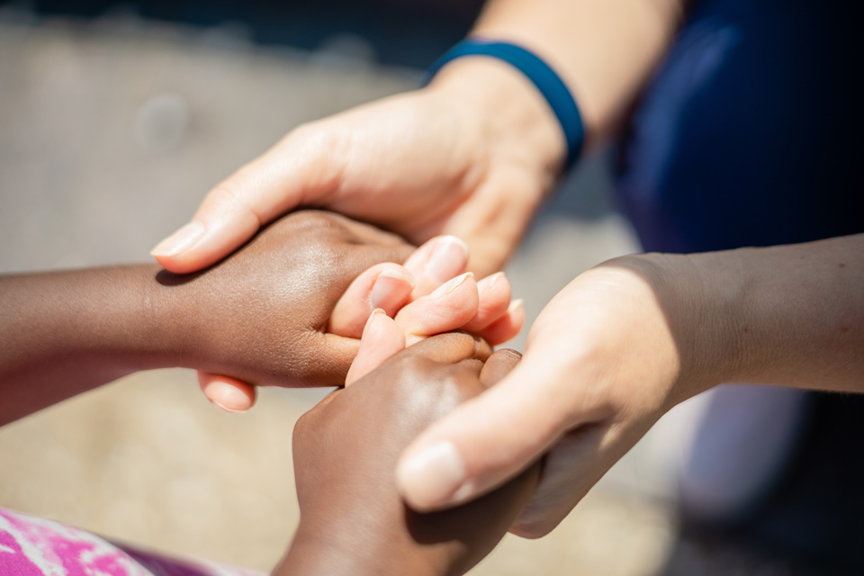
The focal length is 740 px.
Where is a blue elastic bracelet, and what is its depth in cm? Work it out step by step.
Pixel: (536, 77)
Edge pixels: (464, 40), (583, 128)
Size in pixels = sqrt((583 - 464)^2 + (128 - 40)^2) = 148 px
True size: about 5.6 cm
Depth = focal length * true size / size in pixels = 740 * 5.6 / 148 = 28.0 cm
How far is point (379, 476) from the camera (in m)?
0.167
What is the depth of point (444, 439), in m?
0.153
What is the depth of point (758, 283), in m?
0.194
